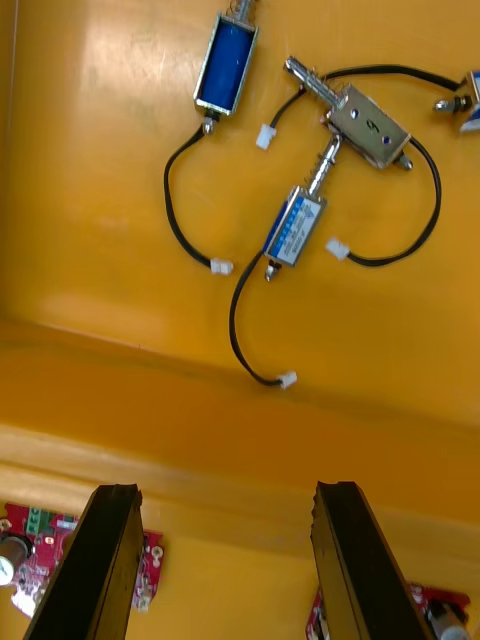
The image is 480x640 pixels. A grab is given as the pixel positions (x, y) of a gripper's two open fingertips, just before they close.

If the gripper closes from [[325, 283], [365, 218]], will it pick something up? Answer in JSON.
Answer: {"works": true}

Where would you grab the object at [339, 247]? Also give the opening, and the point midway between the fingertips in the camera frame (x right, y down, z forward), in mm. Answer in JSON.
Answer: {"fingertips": [[328, 281], [365, 224]], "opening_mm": 28, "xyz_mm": [49, -24, 165]}

